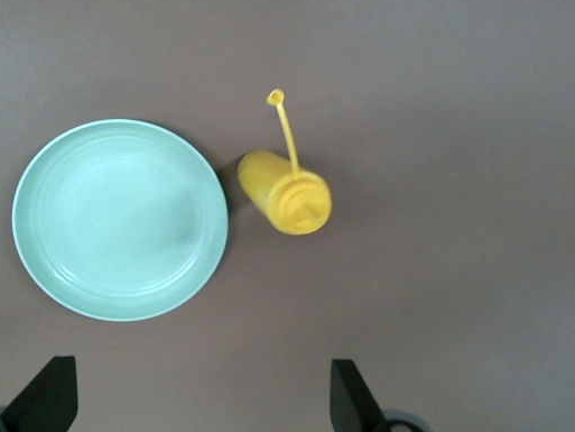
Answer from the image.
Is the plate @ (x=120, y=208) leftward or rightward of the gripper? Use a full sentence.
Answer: To reach the plate @ (x=120, y=208), the hand has to go left.
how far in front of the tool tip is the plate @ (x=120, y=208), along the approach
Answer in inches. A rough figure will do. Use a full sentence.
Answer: Only counting the approach direction, the plate @ (x=120, y=208) is forward of the fingertip plane by 11 inches.
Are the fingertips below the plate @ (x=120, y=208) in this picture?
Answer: Yes.
